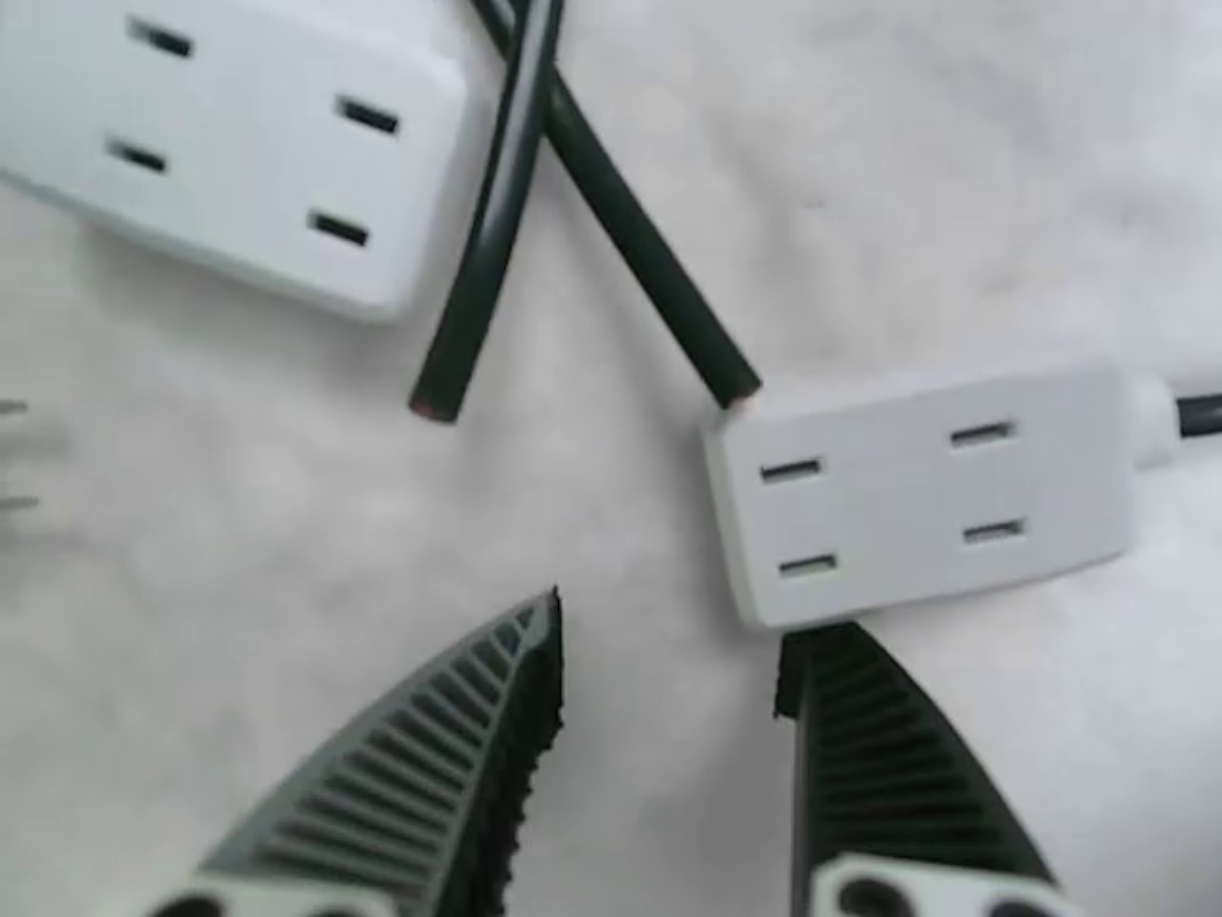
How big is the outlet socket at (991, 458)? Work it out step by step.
Physical span ≈ 5.8 cm
Opposite edges: (714, 514), (1179, 421)
Apparent span = sqrt((1179 - 714)^2 + (514 - 421)^2) = 474 px
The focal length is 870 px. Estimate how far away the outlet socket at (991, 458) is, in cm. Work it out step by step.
Depth = focal length * physical span / apparent span = 870 * 5.8 / 474 = 10.6 cm
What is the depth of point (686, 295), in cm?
9.8
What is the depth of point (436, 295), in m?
0.106
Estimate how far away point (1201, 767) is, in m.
0.129
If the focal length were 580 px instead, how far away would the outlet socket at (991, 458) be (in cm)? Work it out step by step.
Depth = focal length * physical span / apparent span = 580 * 5.8 / 474 = 7.1 cm
